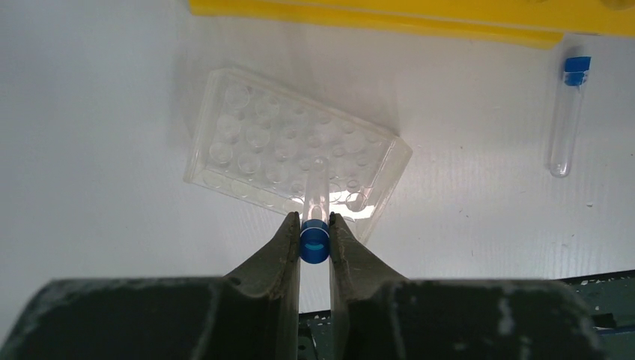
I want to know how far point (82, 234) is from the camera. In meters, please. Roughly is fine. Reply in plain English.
From the viewpoint of this photo, point (82, 234) is 0.27 m away.

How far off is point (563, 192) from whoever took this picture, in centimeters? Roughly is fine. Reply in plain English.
The depth of point (563, 192) is 25 cm.

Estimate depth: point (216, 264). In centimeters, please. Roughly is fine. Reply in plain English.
The z-distance from the camera to point (216, 264) is 28 cm.

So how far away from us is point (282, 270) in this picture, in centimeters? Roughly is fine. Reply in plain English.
Relative to the camera, point (282, 270) sits at a depth of 8 cm.

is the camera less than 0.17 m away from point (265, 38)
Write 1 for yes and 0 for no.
0

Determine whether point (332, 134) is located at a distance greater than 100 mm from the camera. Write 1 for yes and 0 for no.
1

